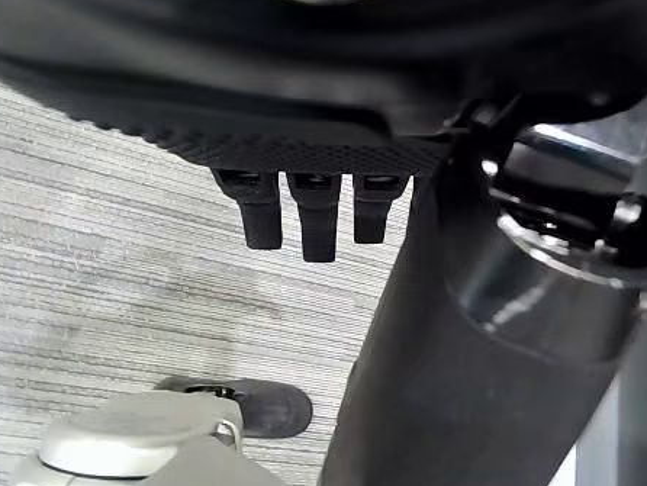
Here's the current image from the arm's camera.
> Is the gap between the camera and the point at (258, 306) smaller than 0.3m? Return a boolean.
false
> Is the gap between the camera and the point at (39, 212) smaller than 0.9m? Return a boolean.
true
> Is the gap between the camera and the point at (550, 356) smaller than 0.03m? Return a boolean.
false
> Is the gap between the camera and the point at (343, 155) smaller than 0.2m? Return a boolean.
true
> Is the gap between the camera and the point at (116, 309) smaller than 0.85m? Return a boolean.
true
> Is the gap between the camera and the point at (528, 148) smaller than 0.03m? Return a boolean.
false
